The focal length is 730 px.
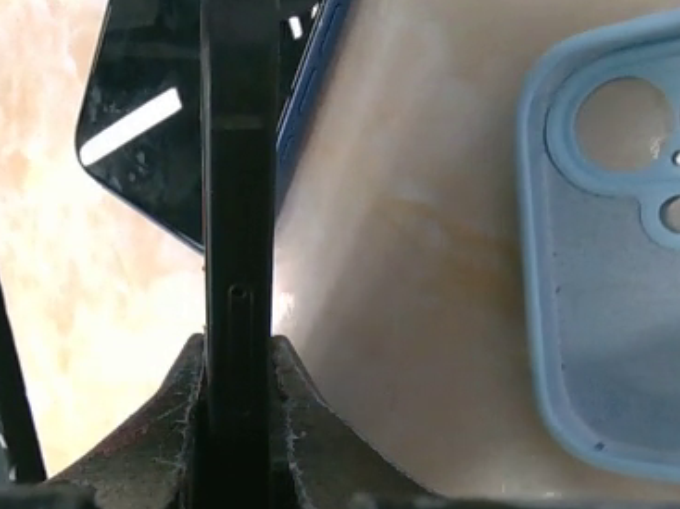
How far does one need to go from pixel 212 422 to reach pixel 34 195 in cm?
17.3

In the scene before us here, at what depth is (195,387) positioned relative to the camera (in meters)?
0.11

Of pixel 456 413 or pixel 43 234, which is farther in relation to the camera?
pixel 43 234

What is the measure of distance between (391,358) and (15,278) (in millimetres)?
153

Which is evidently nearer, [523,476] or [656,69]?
[656,69]

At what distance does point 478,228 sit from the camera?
151mm

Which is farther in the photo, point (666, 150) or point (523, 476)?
point (523, 476)

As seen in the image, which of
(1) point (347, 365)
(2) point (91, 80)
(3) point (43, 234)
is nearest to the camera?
(1) point (347, 365)

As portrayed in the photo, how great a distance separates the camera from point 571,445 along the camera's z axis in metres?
0.14

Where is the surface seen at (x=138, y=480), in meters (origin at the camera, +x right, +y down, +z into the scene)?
(-0.022, 0.025, 0.078)

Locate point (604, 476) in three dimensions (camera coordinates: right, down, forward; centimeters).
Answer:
(4.9, 4.2, 14.1)

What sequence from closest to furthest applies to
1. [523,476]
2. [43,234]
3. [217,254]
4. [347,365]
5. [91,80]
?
[217,254] → [523,476] → [347,365] → [91,80] → [43,234]

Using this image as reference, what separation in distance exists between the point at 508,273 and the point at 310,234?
4.9 cm

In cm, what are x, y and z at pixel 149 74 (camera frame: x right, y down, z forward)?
(-5.0, -4.7, 18.6)

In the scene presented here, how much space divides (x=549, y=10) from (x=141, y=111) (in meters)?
0.10

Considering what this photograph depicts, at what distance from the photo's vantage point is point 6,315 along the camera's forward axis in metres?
0.26

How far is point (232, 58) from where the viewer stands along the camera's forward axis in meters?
0.07

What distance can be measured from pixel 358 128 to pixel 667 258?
69 millimetres

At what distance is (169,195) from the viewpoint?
18.5 cm

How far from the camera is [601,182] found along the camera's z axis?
0.14 meters

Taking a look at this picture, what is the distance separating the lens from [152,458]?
0.08 m

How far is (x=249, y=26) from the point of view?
0.225ft
